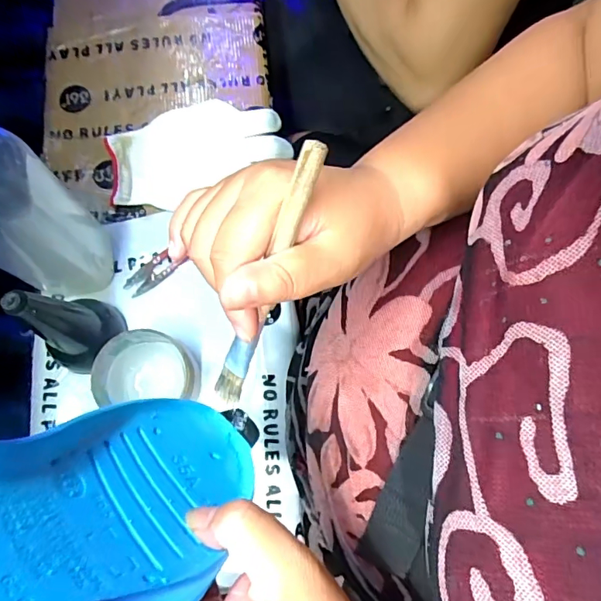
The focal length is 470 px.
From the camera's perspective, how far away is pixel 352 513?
29.6cm

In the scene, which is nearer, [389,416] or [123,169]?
[389,416]

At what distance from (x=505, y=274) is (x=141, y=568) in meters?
0.191

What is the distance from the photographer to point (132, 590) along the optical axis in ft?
0.553

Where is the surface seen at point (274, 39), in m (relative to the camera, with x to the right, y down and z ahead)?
(-0.034, -0.345, 0.628)

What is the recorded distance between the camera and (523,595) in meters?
0.160

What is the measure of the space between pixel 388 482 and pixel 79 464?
0.168 m

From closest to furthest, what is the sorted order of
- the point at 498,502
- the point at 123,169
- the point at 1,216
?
the point at 498,502
the point at 1,216
the point at 123,169

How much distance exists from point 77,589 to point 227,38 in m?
0.565

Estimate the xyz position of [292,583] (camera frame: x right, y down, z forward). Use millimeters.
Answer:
(-3, 120, 200)

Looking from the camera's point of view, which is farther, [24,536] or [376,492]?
[376,492]

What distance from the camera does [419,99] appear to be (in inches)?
18.25

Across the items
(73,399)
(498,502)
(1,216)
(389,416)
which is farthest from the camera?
(73,399)

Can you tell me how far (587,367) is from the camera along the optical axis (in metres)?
0.164

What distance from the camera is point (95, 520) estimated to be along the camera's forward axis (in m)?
0.184

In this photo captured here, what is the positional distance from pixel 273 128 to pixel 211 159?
0.076m

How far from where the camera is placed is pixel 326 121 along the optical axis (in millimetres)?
667

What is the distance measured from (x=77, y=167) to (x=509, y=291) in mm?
468

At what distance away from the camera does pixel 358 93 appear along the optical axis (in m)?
0.675

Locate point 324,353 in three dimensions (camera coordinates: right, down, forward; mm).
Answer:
(17, 38, 338)

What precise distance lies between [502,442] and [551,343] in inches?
1.68

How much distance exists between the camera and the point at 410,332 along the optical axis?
0.289m

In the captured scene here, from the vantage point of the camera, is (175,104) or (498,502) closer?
(498,502)
